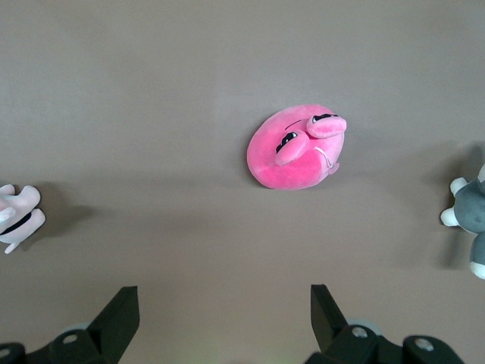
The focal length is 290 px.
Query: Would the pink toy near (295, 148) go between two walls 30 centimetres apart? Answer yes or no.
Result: yes
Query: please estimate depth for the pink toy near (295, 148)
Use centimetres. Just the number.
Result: 46
